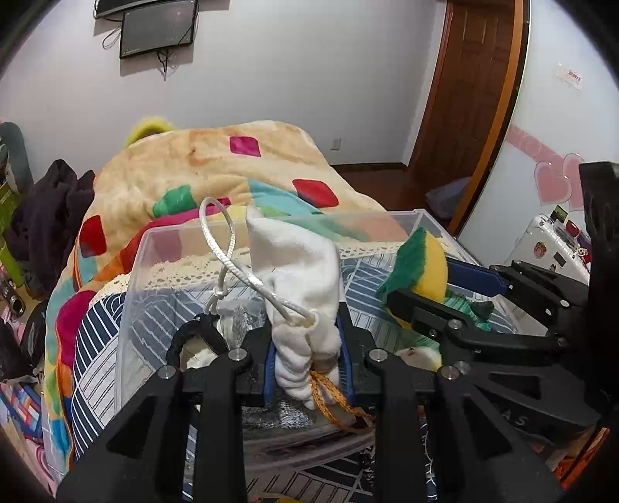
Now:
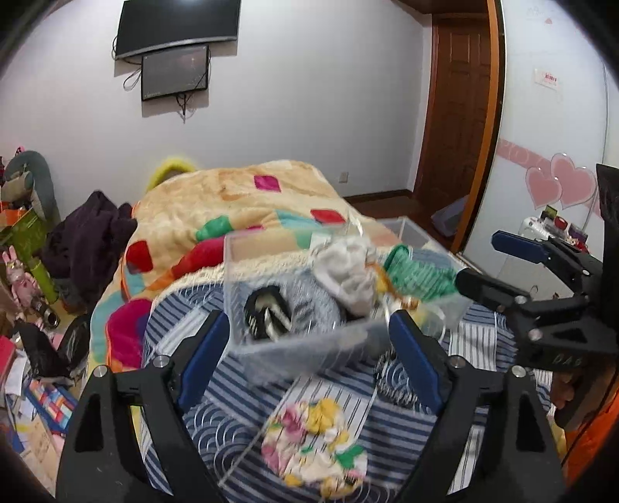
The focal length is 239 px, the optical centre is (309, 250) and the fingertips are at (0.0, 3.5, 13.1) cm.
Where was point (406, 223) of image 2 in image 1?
[424, 215]
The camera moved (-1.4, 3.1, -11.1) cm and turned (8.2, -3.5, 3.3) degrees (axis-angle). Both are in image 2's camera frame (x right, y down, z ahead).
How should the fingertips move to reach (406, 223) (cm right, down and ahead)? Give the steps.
In image 1: (424, 215)
Lens distortion: small
Corrected for the turn = (424, 215) rotated by (-8.2, 3.5, -3.3) degrees = (440, 242)
Shift in x = 440 - 406 = 34 px
Pixels from centre = 440 - 309 = 131 px
Depth = (focal length * move right - pixels from centre * move ahead) / shift = (239 * (-1.4) - 131 * (-11.1)) / 34 = (-334.6 - (-1454.1)) / 34 = 1119.5 / 34 = 32.9 cm
Right of the camera: about 14.2 cm
Down from the camera: about -4.0 cm
From the fingertips = (right, down, depth) - fingertips = (14.2, -4.0, 32.9) - (0.0, 3.5, 13.1) = (14.2, -7.5, 19.8) cm
Between the fingers? no
